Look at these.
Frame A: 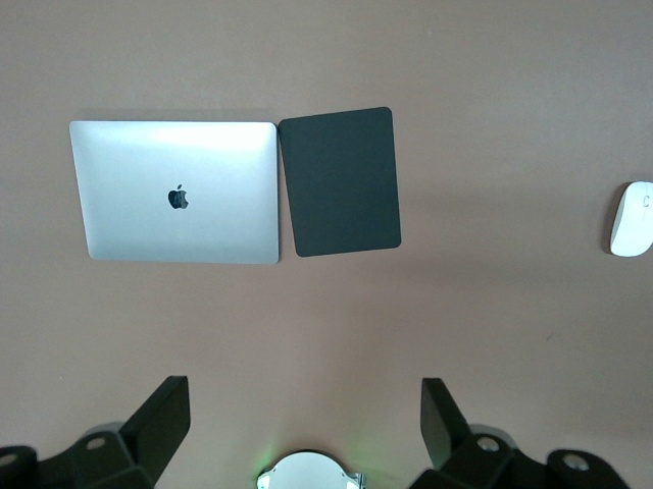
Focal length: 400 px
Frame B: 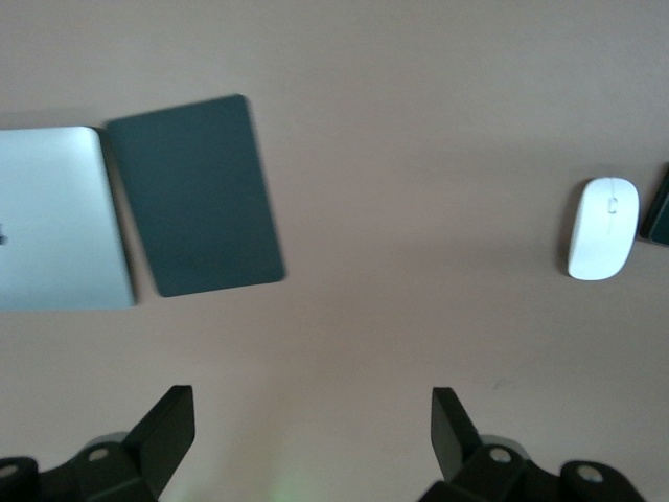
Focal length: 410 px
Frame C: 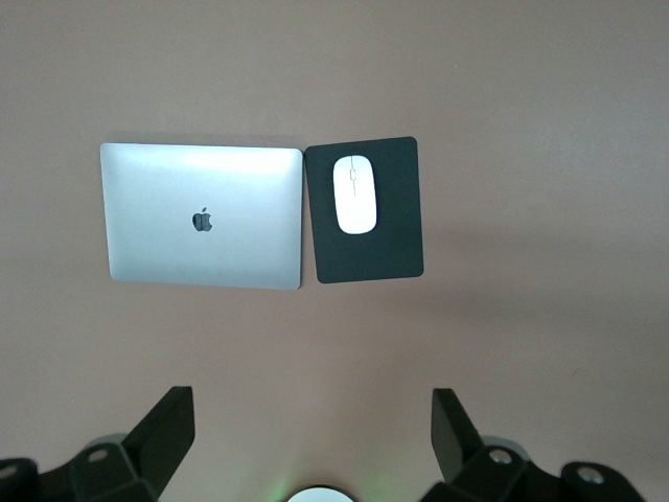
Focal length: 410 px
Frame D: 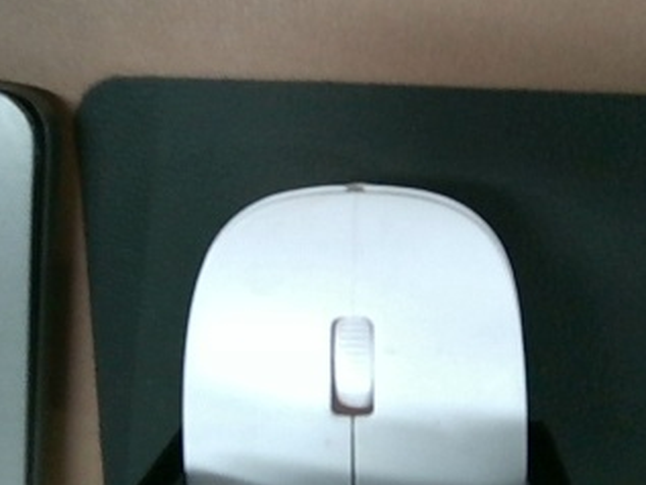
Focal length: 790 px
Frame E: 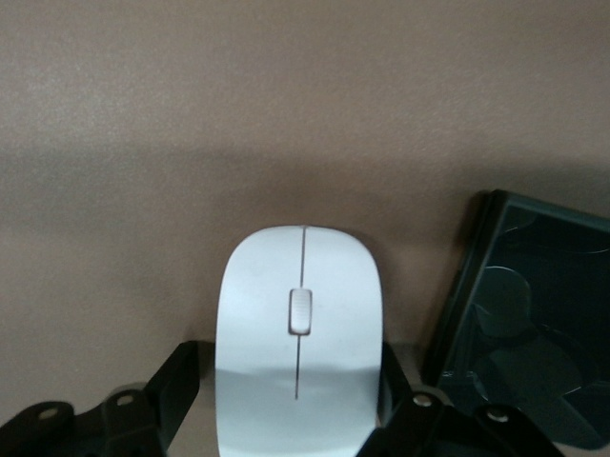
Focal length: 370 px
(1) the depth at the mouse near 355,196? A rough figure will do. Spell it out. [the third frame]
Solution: sixty centimetres
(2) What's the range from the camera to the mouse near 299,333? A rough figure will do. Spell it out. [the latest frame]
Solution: eleven centimetres
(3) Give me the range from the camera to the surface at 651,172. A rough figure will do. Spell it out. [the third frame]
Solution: fifty-eight centimetres
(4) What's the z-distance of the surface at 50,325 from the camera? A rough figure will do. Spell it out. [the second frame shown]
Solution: fifty-one centimetres
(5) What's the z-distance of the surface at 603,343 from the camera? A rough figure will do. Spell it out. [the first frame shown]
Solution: sixty-five centimetres
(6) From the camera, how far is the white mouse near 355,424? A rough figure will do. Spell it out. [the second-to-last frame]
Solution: thirteen centimetres
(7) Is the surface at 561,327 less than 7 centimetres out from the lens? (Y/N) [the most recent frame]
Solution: N
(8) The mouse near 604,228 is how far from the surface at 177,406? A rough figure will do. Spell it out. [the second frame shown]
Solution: forty-four centimetres
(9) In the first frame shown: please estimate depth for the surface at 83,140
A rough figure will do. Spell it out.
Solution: fifty-seven centimetres
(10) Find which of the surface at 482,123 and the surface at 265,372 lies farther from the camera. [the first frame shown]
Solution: the surface at 265,372
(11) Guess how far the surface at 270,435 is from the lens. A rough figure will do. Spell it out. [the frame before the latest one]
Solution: thirteen centimetres
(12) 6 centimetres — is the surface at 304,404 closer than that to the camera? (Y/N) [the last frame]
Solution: N
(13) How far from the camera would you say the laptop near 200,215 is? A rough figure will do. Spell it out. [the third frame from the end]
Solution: sixty-one centimetres
